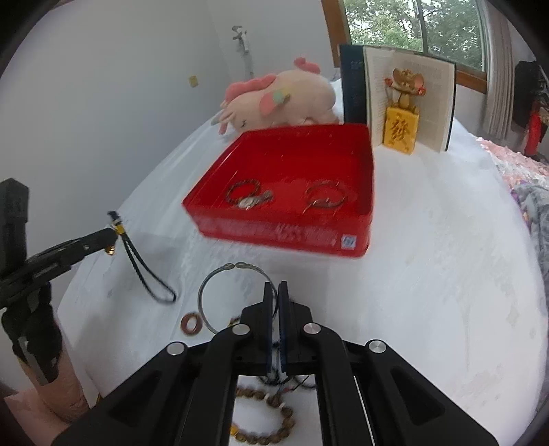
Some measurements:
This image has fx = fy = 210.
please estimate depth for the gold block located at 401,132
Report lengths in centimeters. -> The gold block located at 401,132 is at a depth of 32.6 centimeters.
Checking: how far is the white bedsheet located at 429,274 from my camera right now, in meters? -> From the viewpoint of this photo, the white bedsheet located at 429,274 is 0.192 meters away.
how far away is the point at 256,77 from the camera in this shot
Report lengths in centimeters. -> In camera coordinates, the point at 256,77 has a depth of 150.2 centimeters.
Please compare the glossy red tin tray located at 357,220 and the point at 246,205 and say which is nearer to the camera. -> Weighing the glossy red tin tray located at 357,220 against the point at 246,205 for camera distance, the nearer is the glossy red tin tray located at 357,220.
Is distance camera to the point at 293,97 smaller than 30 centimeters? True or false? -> False
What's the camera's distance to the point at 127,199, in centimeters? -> From where the picture was taken, the point at 127,199 is about 52.5 centimeters away.
